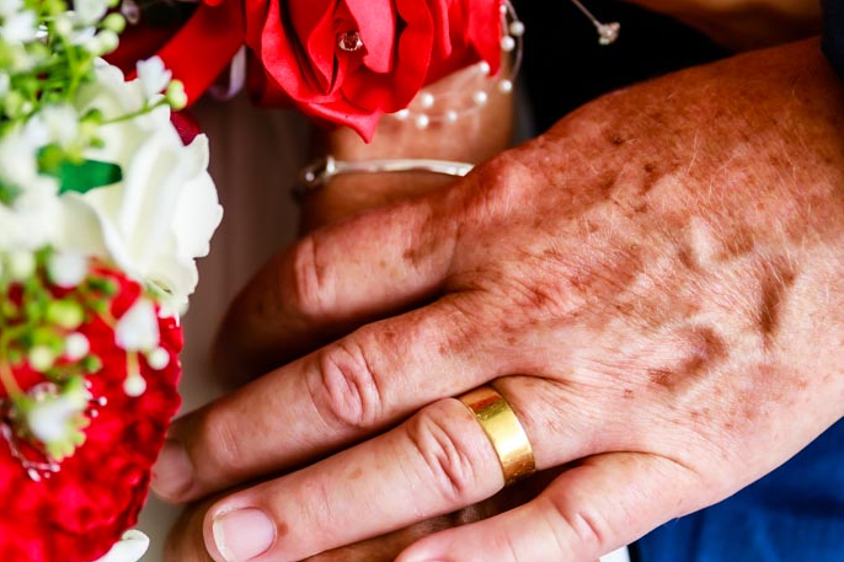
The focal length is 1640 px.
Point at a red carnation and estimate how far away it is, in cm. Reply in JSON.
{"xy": [68, 492], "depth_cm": 32.2}
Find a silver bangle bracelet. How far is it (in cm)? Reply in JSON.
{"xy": [370, 169], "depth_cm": 48.2}
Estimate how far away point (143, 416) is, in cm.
33.1
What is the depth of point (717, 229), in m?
0.42
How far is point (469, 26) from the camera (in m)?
0.42
